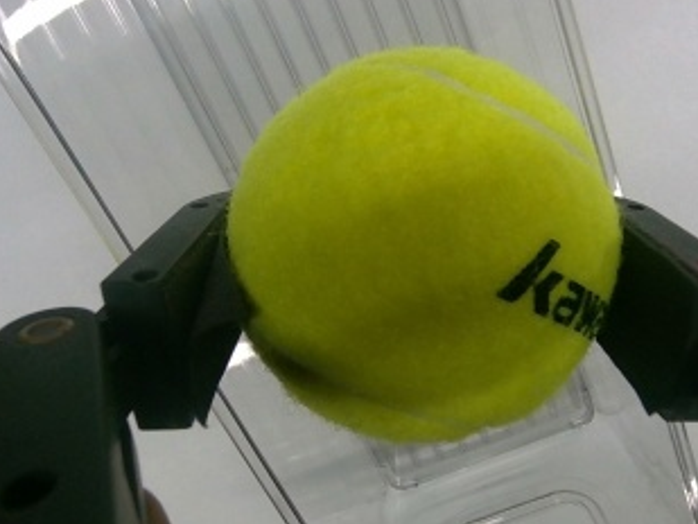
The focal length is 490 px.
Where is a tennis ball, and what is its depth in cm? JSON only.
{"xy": [425, 222], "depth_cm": 5.4}
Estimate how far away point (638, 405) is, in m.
0.204
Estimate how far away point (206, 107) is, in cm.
15.9
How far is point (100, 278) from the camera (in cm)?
17.7
